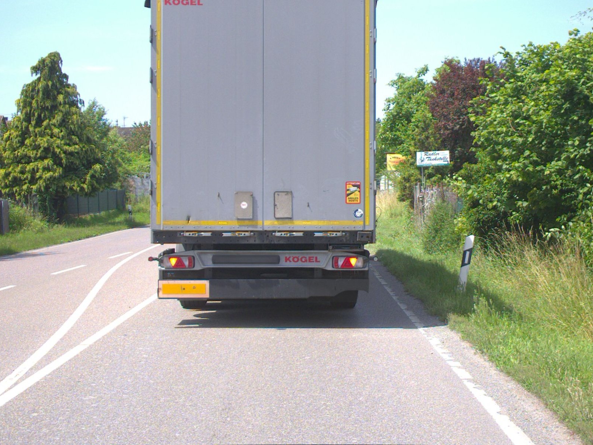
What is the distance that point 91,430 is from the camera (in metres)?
8.29

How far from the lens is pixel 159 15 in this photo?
1359 cm

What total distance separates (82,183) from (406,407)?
46683 mm

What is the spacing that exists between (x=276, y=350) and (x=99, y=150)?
44310mm

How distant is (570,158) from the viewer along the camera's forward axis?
20574 millimetres

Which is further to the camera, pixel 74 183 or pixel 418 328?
pixel 74 183

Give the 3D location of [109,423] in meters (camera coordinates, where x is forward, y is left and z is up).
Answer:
(8.52, 1.25, -1.33)

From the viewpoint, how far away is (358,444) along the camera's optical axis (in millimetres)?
7787

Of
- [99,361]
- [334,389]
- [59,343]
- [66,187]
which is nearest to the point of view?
[334,389]

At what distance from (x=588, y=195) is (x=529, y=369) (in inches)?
391

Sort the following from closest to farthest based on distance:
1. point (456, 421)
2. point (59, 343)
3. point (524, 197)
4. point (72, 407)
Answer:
point (456, 421), point (72, 407), point (59, 343), point (524, 197)

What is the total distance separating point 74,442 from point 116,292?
11736 millimetres

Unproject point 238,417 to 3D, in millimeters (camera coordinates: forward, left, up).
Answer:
(8712, 396, -1327)

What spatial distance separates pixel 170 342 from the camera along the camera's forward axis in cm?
1337

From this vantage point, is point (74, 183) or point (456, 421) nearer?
point (456, 421)

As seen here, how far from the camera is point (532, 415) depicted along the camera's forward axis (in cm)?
873

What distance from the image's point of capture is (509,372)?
35.2 feet

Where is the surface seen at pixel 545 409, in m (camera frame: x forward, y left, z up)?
(8.95, -1.76, -1.31)

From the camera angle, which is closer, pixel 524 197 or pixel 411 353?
pixel 411 353

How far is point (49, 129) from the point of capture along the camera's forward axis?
55169 millimetres

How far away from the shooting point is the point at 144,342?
13145 mm

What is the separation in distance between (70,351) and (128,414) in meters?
3.69

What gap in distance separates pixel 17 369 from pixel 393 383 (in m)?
3.34
